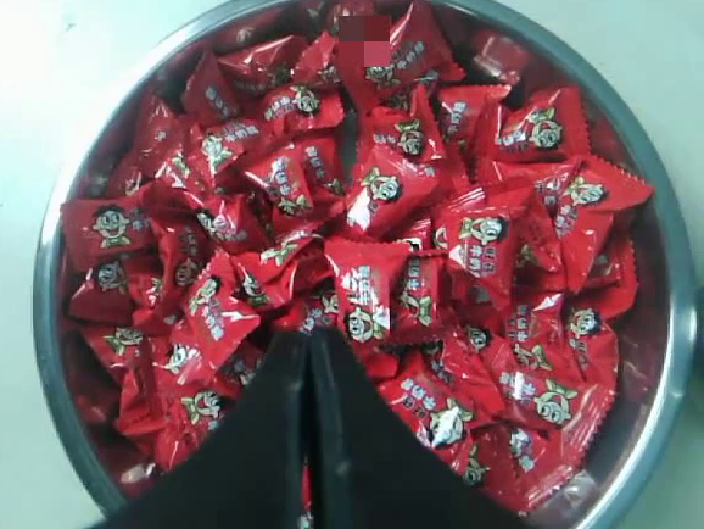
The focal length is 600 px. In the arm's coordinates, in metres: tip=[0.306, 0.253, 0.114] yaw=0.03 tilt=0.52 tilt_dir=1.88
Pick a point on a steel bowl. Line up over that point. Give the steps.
Steel bowl: pixel (659, 330)
Spot straight below the gripper: (352, 332)
Error right in the image ≈ 0.106 m
Error up in the image ≈ 0.006 m
Image right, in the arm's axes = (cos(yaw), sin(yaw)) = (cos(0.03), sin(0.03)) = (1.000, 0.030)
Image up, in the arm's axes = (-sin(yaw), cos(yaw)) = (-0.030, 1.000)
Move = error right × image right + error up × image up = 0.106 × (1.000, 0.030) + 0.006 × (-0.030, 1.000) = (0.106, 0.009) m
Target = tip + move = (0.306, 0.253) + (0.106, 0.009) = (0.412, 0.262) m
Length of the move = √(0.106² + 0.009²) = 0.106 m
Already lined up (within 0.02 m)? 0.106 ≥ 0.02, so no
